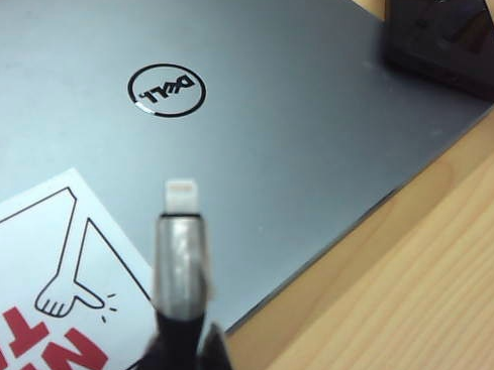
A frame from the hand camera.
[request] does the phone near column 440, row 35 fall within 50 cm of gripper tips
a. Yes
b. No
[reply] a. Yes
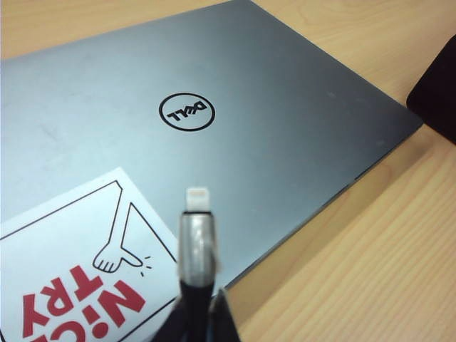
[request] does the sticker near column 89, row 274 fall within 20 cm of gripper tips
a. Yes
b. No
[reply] a. Yes
